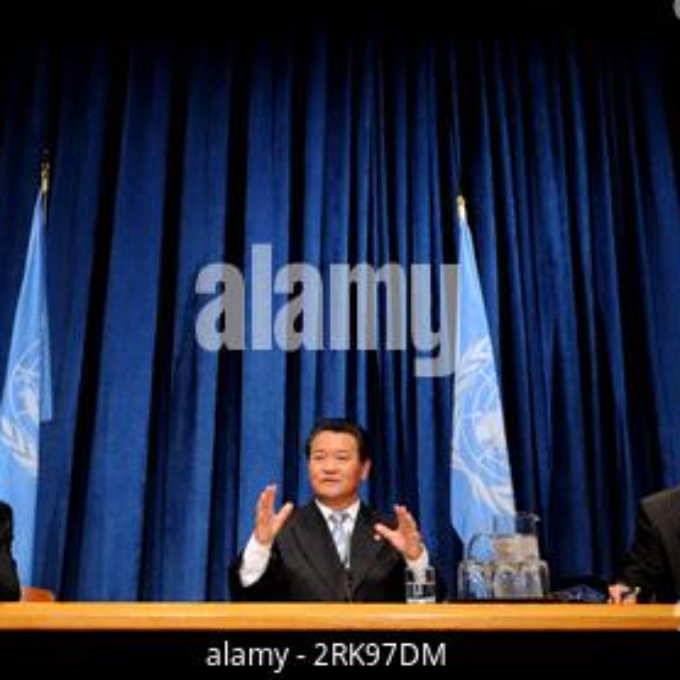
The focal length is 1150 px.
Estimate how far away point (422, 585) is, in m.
2.63
